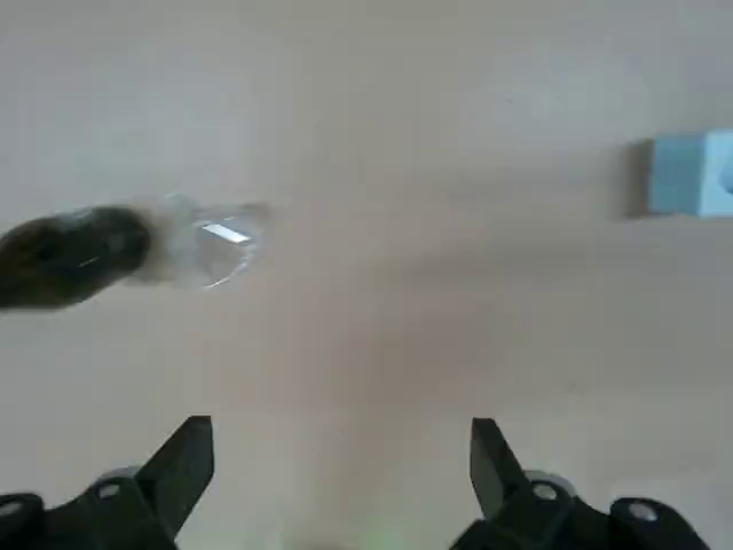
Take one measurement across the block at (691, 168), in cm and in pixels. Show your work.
Actual span: about 8.9 cm
Edge pixels: (691, 135), (691, 214)
Span in pixels = 214 - 135 = 79 px
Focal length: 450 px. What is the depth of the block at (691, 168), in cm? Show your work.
Distance from the camera = focal length * actual span / span in pixels = 450 * 8.9 / 79 = 50.7 cm
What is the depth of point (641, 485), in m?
0.686
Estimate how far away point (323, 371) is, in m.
0.599
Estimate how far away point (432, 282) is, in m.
0.578
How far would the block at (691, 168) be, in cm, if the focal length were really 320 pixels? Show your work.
Distance from the camera = focal length * actual span / span in pixels = 320 * 8.9 / 79 = 36.1 cm
